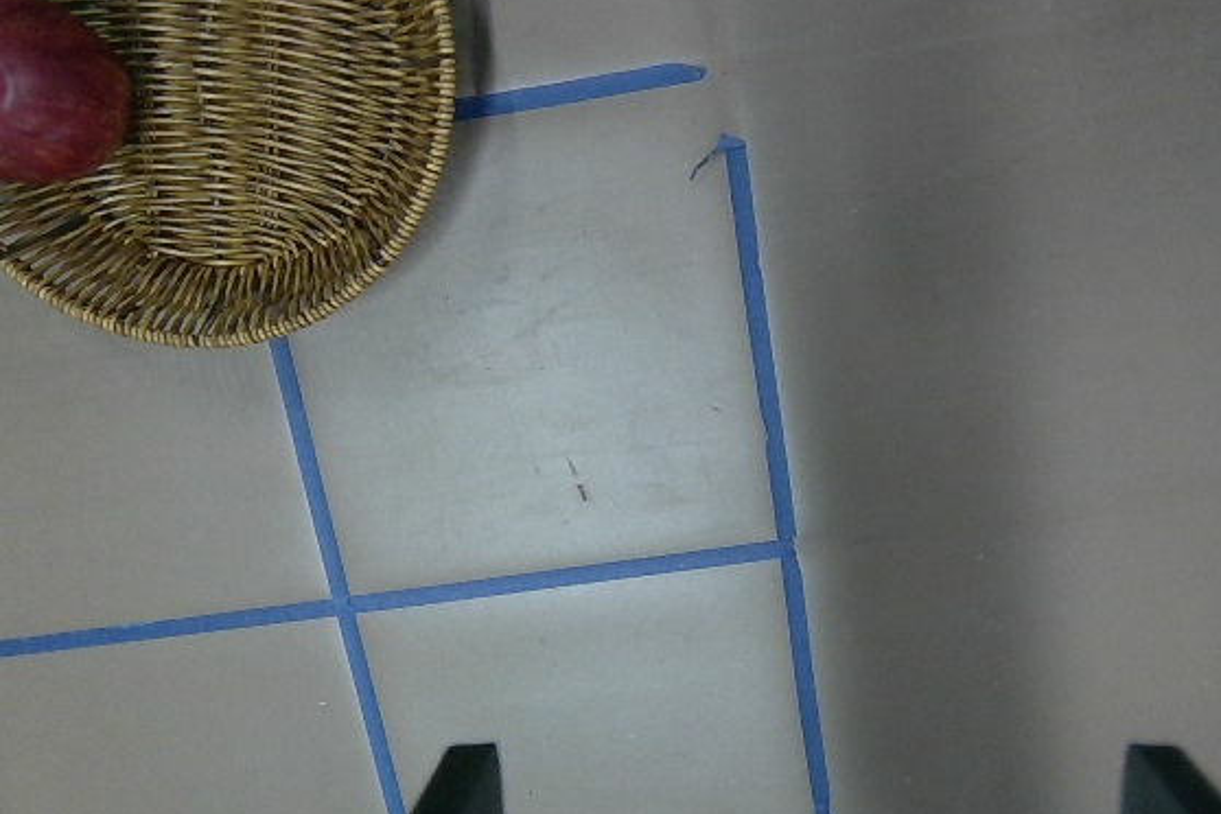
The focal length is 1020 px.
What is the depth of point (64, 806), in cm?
59.1
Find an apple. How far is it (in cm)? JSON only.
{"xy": [66, 88], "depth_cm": 42.4}
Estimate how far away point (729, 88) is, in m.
0.473
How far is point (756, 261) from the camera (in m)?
0.495
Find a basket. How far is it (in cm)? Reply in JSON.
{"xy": [285, 44], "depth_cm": 46.8}
